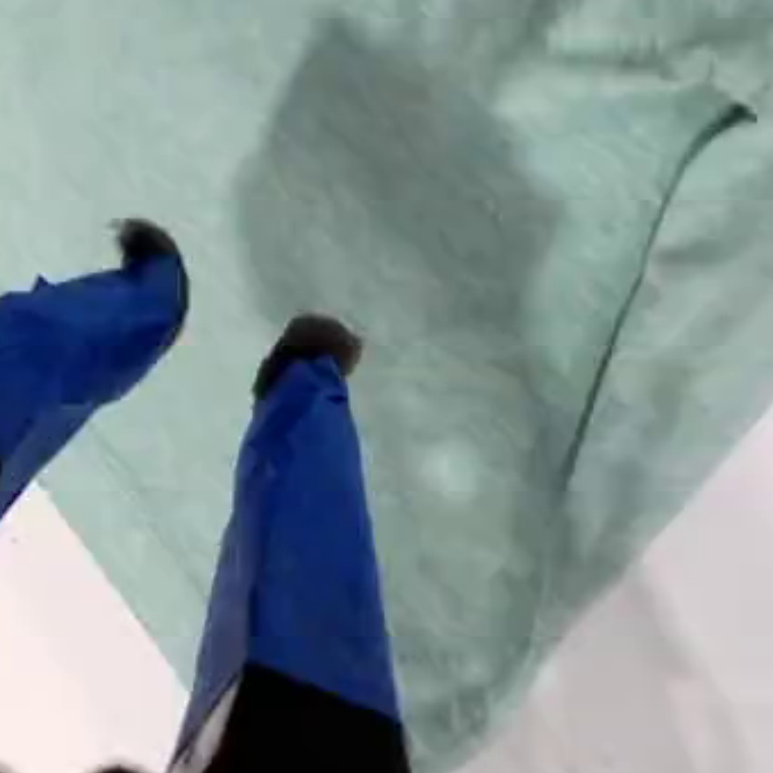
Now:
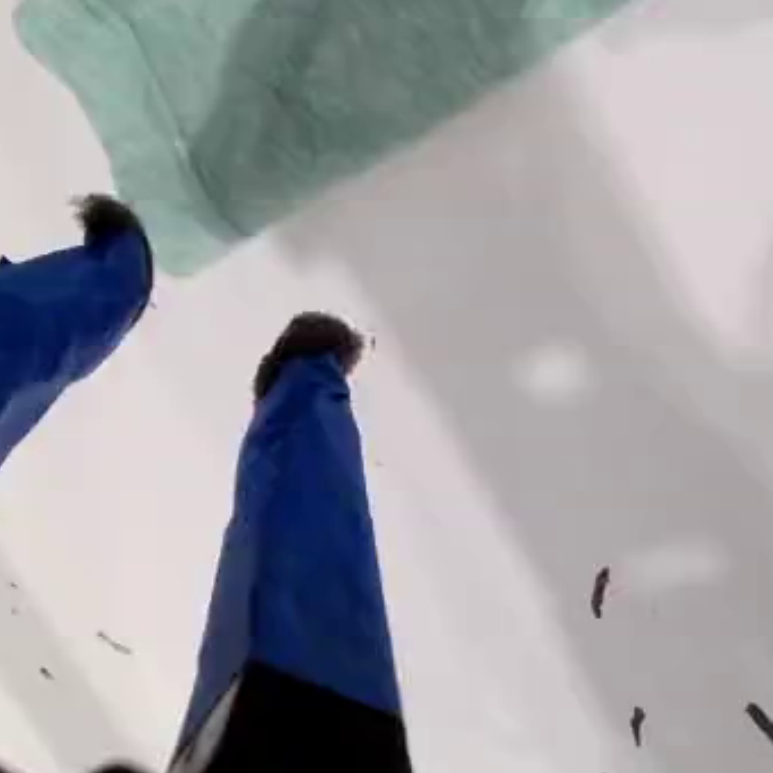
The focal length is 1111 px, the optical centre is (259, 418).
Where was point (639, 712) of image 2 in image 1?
out of view
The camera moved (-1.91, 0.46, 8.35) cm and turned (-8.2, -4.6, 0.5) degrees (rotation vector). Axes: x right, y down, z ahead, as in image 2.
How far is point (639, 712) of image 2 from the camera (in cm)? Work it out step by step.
Match in image 1: out of view, so can't triangulate
Depth by eye ~ 22.0 cm
